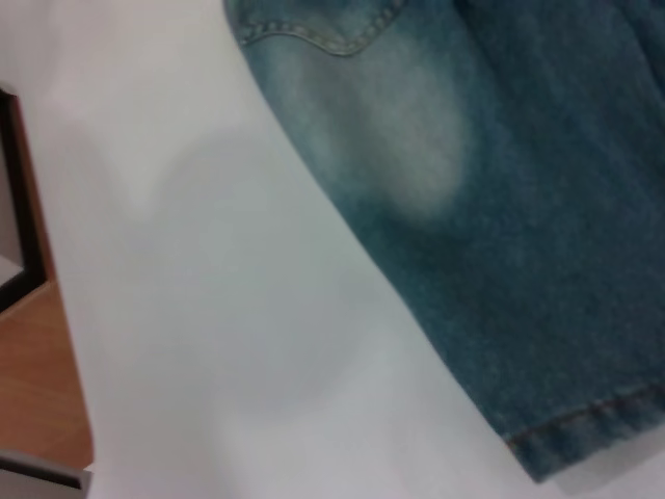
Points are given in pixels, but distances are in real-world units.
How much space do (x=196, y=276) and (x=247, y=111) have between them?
104 mm

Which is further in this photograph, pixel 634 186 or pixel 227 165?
pixel 227 165

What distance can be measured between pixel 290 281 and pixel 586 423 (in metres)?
0.140

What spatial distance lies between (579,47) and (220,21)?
235 mm

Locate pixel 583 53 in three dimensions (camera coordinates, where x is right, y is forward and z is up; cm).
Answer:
(10.6, 27.7, 8.6)

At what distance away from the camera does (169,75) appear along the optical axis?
40.5cm

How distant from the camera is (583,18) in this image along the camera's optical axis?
0.921 feet

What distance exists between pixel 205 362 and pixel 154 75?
21.3cm

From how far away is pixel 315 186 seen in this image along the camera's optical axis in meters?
0.316

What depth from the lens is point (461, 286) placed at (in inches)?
10.03

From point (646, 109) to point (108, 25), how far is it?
1.221 feet

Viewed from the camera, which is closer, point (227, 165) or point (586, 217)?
point (586, 217)

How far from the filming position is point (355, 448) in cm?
24.4

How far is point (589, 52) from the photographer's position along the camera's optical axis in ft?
0.903

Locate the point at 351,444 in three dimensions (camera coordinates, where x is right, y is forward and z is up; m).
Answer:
(0.005, 0.246, -0.075)

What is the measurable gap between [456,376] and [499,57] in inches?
6.05

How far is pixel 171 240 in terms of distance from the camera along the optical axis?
33.5cm

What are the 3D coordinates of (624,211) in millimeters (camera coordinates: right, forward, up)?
(110, 244, 15)

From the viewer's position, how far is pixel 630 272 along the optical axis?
0.234m

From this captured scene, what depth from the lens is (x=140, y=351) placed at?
0.307 metres

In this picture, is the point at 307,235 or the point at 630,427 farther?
the point at 307,235
